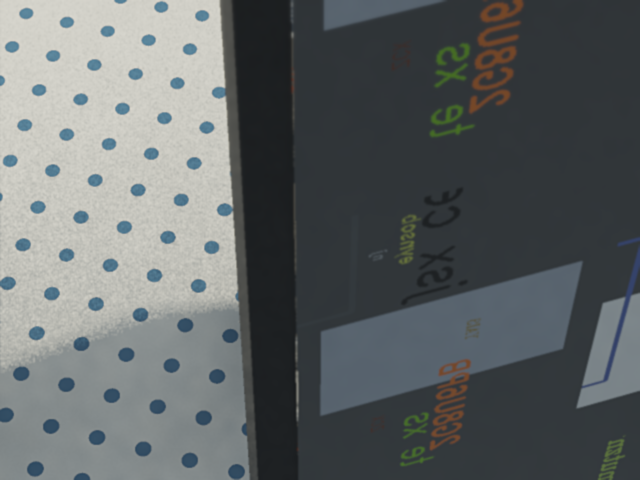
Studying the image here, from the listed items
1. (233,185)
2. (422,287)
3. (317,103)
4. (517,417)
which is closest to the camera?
(317,103)

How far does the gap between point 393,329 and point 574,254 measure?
0.038 metres

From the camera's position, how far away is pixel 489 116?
0.341m

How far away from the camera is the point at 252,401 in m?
0.408

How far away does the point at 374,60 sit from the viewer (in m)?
0.317

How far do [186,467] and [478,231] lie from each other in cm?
33.9

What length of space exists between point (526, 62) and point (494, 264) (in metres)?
0.065

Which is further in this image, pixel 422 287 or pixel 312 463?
pixel 312 463

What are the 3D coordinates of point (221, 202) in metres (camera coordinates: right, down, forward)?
(-0.036, -0.014, 0.749)

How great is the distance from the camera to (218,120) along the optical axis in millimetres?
768

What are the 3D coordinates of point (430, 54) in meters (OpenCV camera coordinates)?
(0.017, -0.029, 0.320)

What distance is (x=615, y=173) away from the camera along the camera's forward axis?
371 millimetres

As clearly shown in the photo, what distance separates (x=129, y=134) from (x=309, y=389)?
0.370 m

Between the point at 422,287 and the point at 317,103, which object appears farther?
the point at 422,287

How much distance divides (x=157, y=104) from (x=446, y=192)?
0.424 metres

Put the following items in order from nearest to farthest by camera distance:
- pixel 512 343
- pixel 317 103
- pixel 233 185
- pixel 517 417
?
1. pixel 317 103
2. pixel 233 185
3. pixel 512 343
4. pixel 517 417

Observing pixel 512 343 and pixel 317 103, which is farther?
pixel 512 343

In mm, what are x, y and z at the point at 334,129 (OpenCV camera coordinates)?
(2, -18, 330)

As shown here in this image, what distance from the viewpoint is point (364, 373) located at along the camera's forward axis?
0.409m

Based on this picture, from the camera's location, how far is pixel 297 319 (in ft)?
1.250

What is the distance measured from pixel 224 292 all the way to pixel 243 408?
47 millimetres

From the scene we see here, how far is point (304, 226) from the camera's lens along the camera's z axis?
35.3 cm

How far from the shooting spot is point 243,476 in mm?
693
